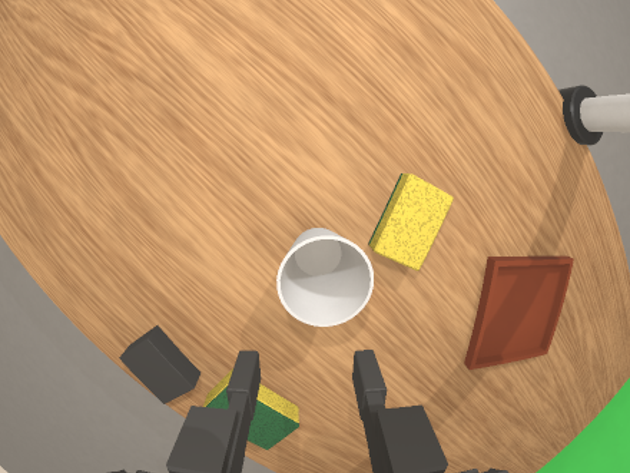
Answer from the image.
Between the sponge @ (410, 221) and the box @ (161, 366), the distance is 341 millimeters.
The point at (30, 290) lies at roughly 1185 millimeters from the camera.
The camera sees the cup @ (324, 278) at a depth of 351 millimeters.
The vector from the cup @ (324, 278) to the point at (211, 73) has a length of 262 millimeters.
